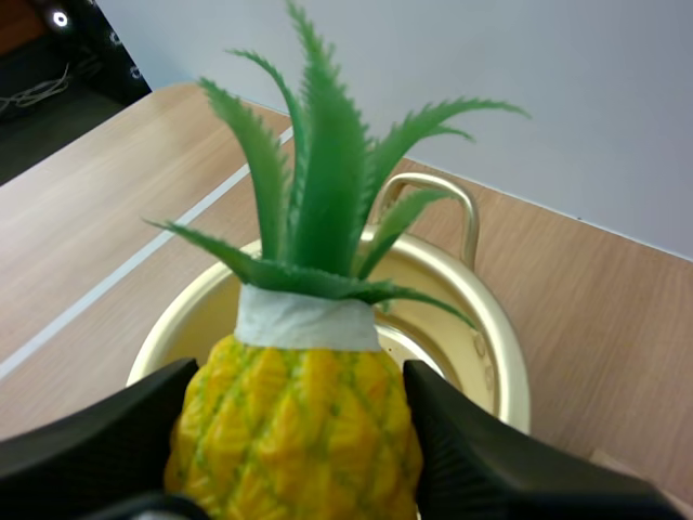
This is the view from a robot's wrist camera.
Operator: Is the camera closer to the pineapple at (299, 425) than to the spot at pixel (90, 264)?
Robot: yes
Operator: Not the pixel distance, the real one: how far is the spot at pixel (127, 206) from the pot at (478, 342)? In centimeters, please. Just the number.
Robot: 33.1
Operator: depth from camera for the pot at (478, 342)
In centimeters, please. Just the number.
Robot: 17.9
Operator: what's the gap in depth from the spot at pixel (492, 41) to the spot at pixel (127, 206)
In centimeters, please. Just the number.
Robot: 13.5
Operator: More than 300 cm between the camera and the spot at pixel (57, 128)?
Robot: no
